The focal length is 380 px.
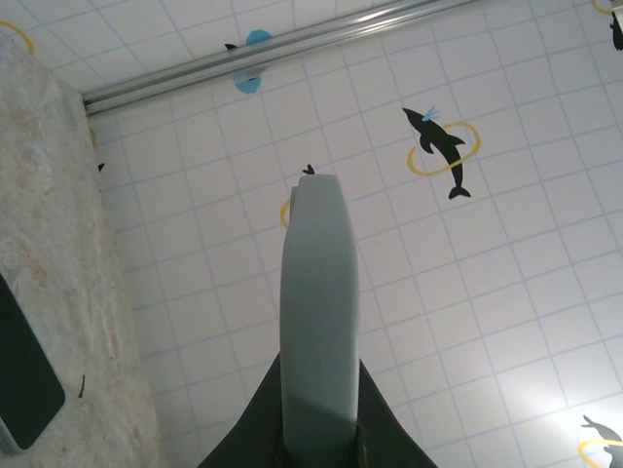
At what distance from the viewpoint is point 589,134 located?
665 millimetres

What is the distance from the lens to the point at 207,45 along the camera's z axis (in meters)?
0.630

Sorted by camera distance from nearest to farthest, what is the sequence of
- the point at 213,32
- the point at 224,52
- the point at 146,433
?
1. the point at 146,433
2. the point at 213,32
3. the point at 224,52

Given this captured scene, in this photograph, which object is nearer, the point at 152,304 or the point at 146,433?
the point at 146,433

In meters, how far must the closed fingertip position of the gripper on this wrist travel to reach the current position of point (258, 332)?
0.560

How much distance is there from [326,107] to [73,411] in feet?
1.858

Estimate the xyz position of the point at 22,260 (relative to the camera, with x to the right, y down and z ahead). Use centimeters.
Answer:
(-29.0, 2.5, 38.1)

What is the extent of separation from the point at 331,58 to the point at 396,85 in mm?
126

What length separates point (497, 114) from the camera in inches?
26.36

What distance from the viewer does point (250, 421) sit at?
61mm

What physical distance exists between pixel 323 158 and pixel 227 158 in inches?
6.61

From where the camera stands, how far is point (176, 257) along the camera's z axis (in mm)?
648

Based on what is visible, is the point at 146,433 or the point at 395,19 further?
the point at 395,19

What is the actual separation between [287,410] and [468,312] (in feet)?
2.103

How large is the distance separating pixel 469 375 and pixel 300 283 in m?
0.662

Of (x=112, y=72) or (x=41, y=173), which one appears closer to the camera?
(x=41, y=173)

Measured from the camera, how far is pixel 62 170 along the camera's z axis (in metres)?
0.497

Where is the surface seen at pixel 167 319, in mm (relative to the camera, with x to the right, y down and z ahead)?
(-239, 139, 636)

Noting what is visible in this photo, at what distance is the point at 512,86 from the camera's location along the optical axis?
67.4cm

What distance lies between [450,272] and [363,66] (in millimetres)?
392

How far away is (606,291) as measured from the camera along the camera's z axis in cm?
63.7

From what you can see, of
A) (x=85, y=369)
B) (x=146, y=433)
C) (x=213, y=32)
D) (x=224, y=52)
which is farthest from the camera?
(x=224, y=52)

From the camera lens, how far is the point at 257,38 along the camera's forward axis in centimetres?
65.0

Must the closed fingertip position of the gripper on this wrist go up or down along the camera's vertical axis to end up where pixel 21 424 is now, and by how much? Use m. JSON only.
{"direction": "down", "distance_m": 0.123}

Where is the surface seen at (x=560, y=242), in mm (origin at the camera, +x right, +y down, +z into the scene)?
(427, 11, 646)

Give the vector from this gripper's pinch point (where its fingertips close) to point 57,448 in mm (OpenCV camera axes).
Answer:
(-238, 166, 259)

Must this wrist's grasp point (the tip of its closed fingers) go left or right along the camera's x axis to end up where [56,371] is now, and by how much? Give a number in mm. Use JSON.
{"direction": "left", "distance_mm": 257}
